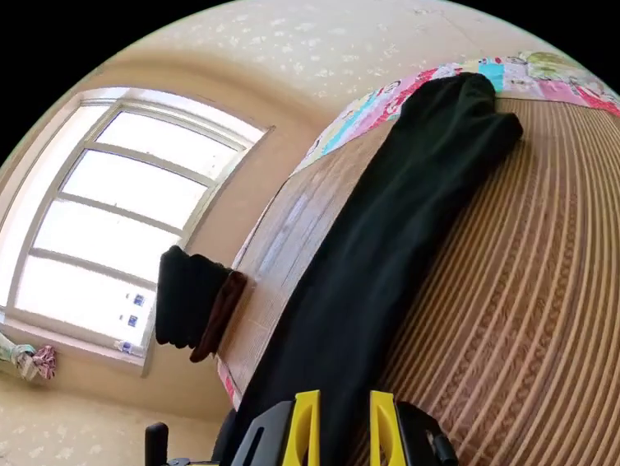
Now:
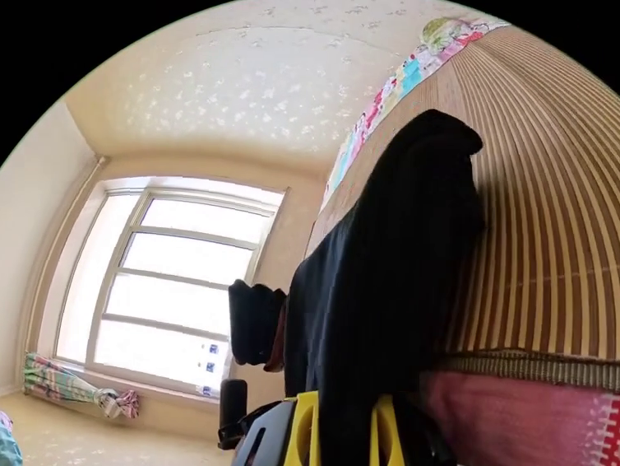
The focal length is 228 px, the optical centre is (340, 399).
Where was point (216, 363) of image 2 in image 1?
[139, 317]
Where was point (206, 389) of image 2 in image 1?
[126, 346]
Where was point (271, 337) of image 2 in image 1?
[203, 323]
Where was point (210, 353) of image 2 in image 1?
[134, 305]
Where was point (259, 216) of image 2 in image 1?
[228, 149]
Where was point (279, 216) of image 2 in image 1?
[250, 155]
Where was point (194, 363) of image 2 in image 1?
[116, 315]
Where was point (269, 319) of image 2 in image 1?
[203, 302]
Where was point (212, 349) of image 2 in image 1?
[137, 300]
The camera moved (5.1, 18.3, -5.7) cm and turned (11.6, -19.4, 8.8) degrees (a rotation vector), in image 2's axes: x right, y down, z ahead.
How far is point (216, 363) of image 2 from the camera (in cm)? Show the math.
Match in image 1: (139, 317)
Lens distortion: too large to triangulate
Estimated depth ≈ 168.8 cm
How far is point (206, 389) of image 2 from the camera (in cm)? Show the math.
Match in image 1: (126, 346)
Lens distortion: too large to triangulate
Estimated depth ≈ 166.1 cm
